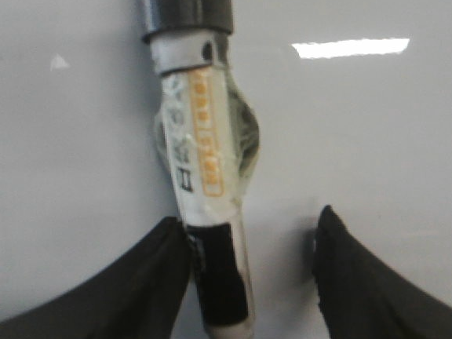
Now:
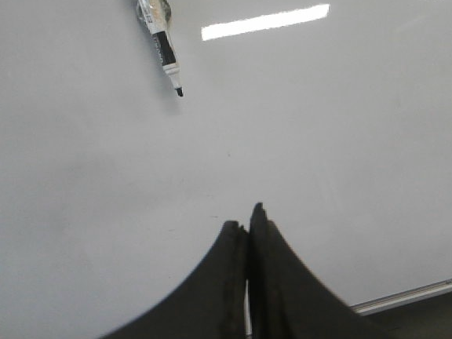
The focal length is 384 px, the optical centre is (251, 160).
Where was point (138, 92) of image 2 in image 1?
hidden
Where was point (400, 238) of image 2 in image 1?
out of view
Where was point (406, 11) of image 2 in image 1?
out of view
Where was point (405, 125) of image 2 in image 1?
out of view
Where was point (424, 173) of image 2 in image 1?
out of view
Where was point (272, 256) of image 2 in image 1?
on the gripper
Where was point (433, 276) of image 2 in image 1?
out of view
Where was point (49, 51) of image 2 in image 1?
out of view
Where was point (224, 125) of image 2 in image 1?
out of view
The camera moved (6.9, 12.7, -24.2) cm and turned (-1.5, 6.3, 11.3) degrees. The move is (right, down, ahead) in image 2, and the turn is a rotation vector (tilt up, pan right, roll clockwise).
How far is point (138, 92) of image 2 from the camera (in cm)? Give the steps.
In image 1: hidden, so can't triangulate
Estimated depth ≈ 37.3 cm
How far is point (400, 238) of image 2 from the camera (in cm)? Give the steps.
In image 1: out of view, so can't triangulate
Estimated depth ≈ 46.1 cm
